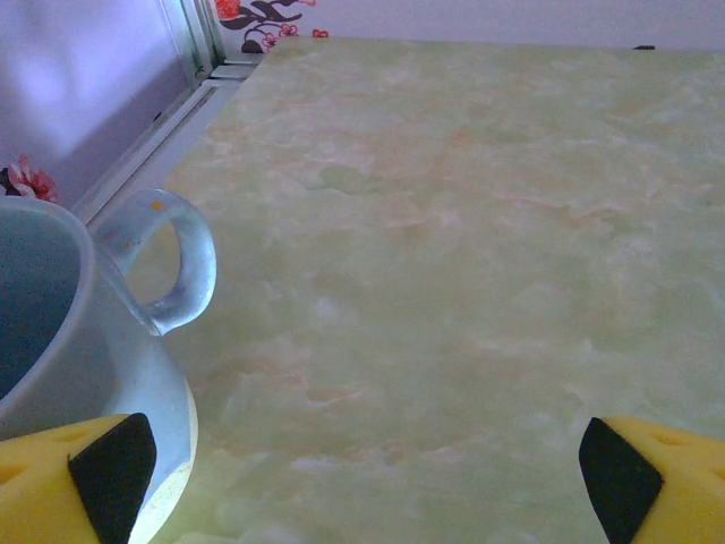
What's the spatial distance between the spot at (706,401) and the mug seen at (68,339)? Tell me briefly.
About 8.3 inches apart.

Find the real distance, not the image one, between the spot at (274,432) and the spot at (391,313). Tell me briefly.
2.8 inches

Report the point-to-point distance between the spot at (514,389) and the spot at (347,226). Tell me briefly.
4.8 inches

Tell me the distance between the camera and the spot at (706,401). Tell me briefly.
6.7 inches.

